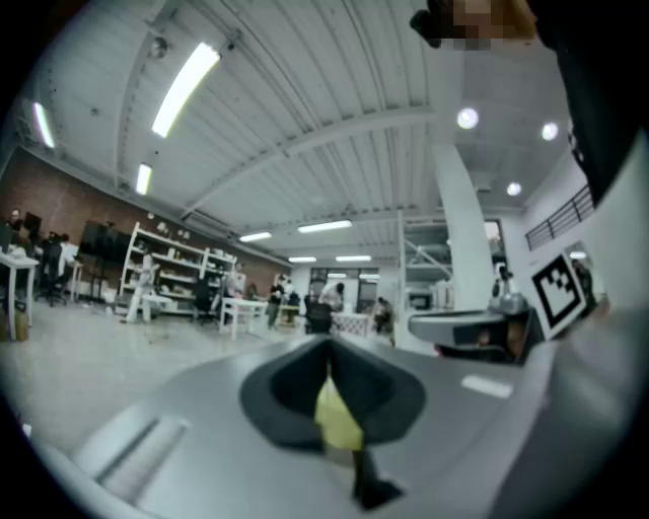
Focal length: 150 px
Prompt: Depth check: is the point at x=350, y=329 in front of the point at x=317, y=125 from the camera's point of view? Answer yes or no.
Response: no

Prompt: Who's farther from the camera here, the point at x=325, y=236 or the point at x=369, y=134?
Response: the point at x=325, y=236

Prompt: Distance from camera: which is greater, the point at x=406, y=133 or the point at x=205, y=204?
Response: the point at x=205, y=204

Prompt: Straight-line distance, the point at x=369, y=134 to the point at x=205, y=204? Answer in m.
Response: 3.69 m

